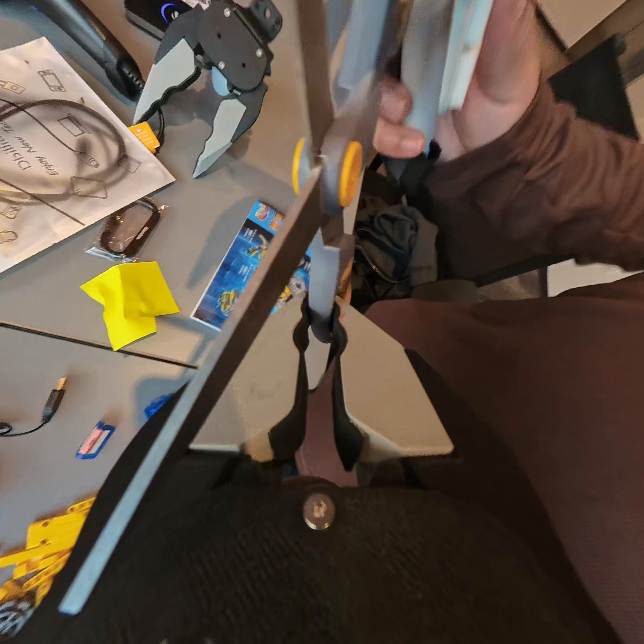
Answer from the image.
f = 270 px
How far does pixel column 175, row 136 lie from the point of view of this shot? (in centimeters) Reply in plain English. From where the picture was taken, pixel column 175, row 136 is about 34.0 centimeters away.
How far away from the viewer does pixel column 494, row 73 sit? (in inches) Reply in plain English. The depth of pixel column 494, row 73 is 6.2 inches.
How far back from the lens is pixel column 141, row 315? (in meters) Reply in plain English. From the viewpoint of this photo, pixel column 141, row 315 is 0.277 meters away.
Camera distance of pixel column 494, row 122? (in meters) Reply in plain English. Pixel column 494, row 122 lies at roughly 0.188 meters from the camera.
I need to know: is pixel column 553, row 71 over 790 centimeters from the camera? No
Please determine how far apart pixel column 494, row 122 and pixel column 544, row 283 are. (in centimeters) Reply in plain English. The distance separating pixel column 494, row 122 and pixel column 544, row 283 is roughly 289.7 centimeters.
